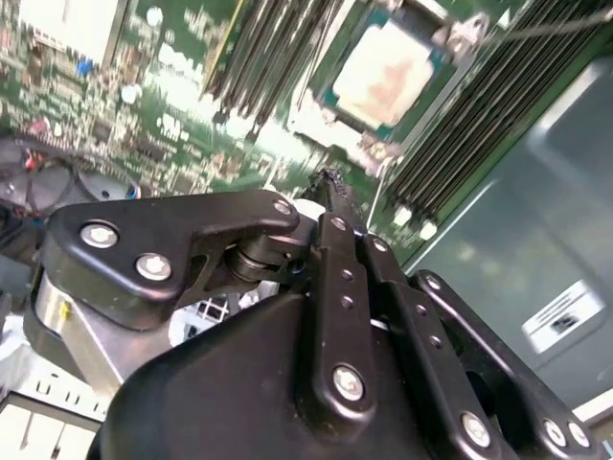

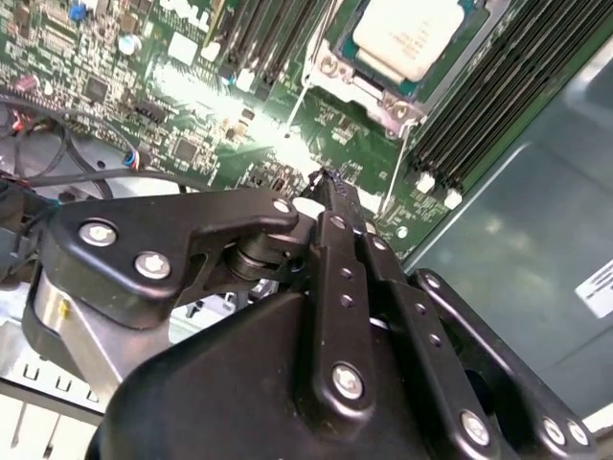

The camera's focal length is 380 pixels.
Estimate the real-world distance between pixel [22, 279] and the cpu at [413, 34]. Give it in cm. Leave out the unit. 24.3
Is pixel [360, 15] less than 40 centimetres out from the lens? Yes
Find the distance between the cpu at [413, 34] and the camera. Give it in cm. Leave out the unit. 18.6
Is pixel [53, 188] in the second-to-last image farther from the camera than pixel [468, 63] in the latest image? Yes
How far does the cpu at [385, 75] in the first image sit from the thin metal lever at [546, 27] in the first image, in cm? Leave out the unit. 8.4
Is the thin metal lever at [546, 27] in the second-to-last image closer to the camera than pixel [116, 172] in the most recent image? Yes
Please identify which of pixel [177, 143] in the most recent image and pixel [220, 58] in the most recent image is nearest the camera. pixel [220, 58] in the most recent image
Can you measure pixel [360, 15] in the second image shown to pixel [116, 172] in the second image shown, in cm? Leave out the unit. 16.3
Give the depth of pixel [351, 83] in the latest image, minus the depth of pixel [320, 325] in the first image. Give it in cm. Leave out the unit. 13.0
